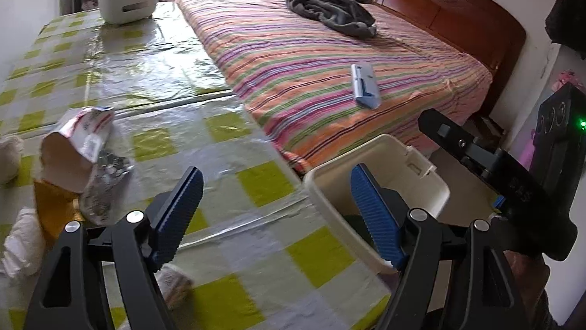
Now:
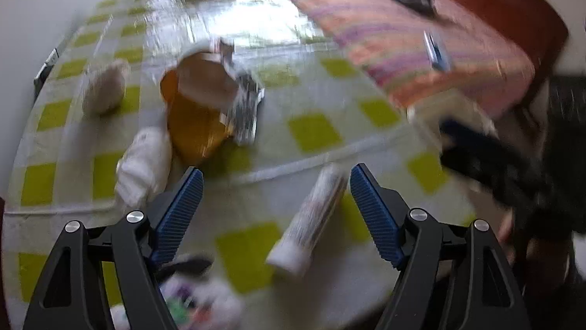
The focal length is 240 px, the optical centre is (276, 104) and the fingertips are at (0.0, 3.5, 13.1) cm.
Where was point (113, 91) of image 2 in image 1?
[7, 165]
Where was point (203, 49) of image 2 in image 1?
[58, 130]
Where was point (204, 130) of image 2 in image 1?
[62, 214]
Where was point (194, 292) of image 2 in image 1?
out of view
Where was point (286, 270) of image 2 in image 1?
out of view
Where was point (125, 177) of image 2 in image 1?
[7, 253]
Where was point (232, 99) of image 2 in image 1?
[86, 182]
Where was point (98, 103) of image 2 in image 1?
out of view
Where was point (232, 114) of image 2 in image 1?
[83, 199]
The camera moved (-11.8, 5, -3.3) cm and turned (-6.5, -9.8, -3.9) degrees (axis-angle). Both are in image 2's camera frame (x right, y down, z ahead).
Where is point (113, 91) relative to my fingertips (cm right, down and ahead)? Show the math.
In image 1: (7, 165)
Lens distortion: too large to triangulate
Depth ≈ 23.4 cm
Right of the camera ≈ -19.2 cm
Down from the camera ≈ -1.6 cm
Offset = (right, down, depth) − fingertips = (-19.2, -1.6, 23.4) − (0.0, 3.5, 13.1) = (-19.2, -5.1, 10.3) cm
Between the fingers? no
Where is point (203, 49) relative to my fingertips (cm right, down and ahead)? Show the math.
In image 1: (58, 130)
Lens distortion: too large to triangulate
Depth ≈ 23.3 cm
Right of the camera ≈ -7.5 cm
Down from the camera ≈ -5.6 cm
Offset = (right, down, depth) − fingertips = (-7.5, -5.6, 23.3) − (0.0, 3.5, 13.1) = (-7.5, -9.1, 10.2) cm
Between the fingers? no
